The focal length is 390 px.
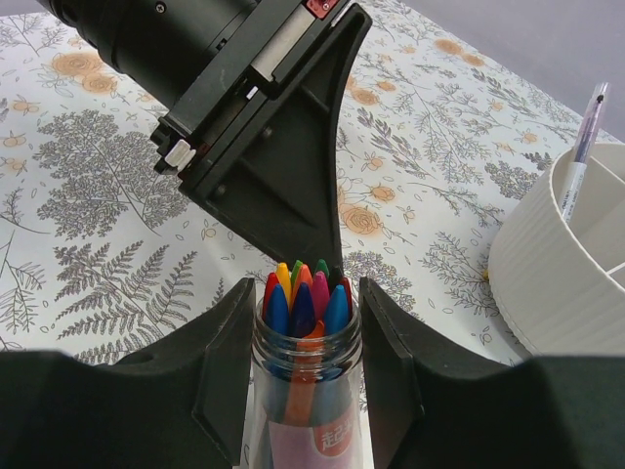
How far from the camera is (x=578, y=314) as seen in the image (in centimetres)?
19.4

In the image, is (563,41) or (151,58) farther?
(563,41)

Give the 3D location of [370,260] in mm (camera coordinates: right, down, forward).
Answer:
(42, 16, 281)

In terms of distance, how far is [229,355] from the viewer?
0.081 meters

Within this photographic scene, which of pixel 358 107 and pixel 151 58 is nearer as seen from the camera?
pixel 151 58

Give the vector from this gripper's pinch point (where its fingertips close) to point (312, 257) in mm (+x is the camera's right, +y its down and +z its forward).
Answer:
(1, -11, 26)

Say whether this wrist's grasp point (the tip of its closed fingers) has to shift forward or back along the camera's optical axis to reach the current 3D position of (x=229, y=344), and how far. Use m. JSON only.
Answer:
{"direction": "back", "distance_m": 0.065}

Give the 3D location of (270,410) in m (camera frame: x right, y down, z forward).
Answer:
(-0.015, 0.059, 0.131)

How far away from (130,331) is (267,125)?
152 mm

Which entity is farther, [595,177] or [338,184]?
[338,184]

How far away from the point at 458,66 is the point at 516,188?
0.713 ft

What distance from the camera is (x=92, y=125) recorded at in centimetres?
32.5

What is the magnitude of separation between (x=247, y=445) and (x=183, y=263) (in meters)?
0.174

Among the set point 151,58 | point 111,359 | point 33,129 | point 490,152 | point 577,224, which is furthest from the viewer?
point 490,152

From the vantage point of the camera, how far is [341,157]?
34.6 centimetres

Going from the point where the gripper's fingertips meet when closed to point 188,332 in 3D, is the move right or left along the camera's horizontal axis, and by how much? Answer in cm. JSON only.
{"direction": "left", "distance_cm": 2.8}

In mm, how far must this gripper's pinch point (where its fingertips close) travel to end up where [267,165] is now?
53

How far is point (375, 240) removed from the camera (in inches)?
11.54

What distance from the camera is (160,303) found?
0.237m

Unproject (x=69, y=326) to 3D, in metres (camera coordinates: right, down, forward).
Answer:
(-0.141, 0.051, 0.220)

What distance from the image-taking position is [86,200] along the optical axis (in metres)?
0.276

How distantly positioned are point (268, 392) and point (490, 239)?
0.814 feet

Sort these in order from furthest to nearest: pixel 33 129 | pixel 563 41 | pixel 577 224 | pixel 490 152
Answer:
pixel 563 41
pixel 490 152
pixel 33 129
pixel 577 224

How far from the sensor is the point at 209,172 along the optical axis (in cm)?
14.3

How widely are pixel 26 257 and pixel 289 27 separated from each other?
22.3 centimetres

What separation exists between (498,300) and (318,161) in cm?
16.2

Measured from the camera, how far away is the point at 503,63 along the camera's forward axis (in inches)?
20.71
